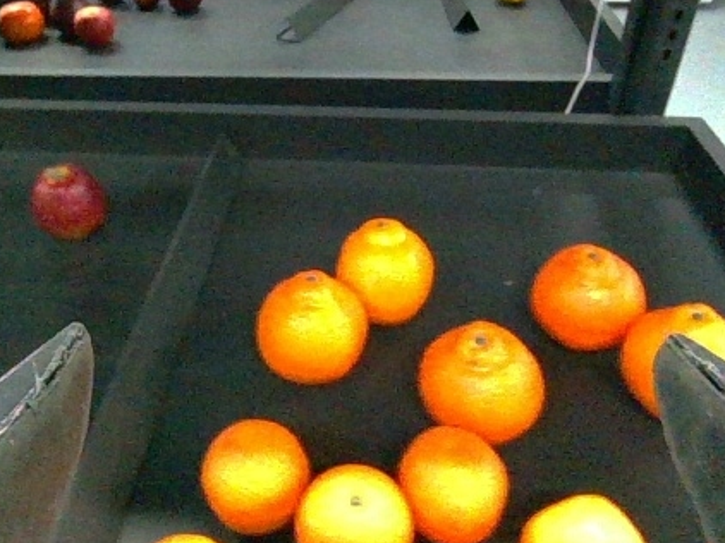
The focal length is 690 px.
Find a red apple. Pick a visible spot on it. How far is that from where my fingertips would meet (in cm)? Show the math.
Where the fingertips would meet: pixel (370, 354), depth ≈ 10.0 cm
Red apple: pixel (66, 200), depth ≈ 74.8 cm
Forward = object depth - fingertip depth = 74.8 - 10.0 = 64.8 cm
Right of the fingertips ≈ -28.2 cm
Down from the fingertips ≈ -2.3 cm
Distance = √(forward² + right² + down²) = √(64.8² + (-28.2)² + (-2.3)²) = 70.7 cm
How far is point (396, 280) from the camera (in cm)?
61.5
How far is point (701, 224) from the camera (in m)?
0.78
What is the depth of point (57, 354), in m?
0.09
